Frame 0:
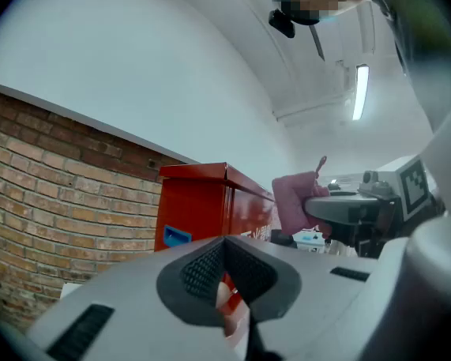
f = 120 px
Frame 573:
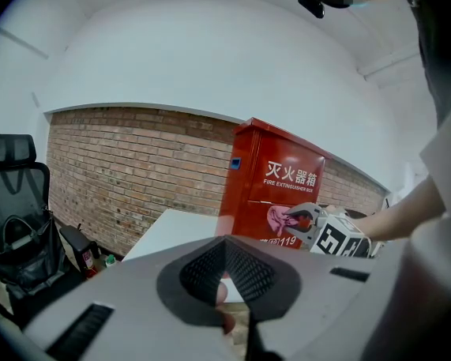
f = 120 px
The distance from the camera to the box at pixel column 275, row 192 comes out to thirty-four centimetres.
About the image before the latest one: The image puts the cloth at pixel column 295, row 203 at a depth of fifteen centimetres.
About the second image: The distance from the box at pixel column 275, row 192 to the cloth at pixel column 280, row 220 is nine centimetres.
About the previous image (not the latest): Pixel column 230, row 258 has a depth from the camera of ten centimetres.
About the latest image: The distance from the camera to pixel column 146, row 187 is seventy-nine centimetres.
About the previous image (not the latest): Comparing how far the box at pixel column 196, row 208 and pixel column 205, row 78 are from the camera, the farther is pixel column 205, row 78.
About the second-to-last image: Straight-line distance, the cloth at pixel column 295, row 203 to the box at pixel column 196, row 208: fourteen centimetres.
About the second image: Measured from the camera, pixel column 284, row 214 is thirty-one centimetres away.
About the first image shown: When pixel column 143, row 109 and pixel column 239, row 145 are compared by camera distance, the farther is pixel column 239, row 145.
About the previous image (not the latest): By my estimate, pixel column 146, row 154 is fifty-two centimetres from the camera.
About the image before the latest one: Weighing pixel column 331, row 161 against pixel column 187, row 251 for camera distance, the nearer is pixel column 187, row 251.
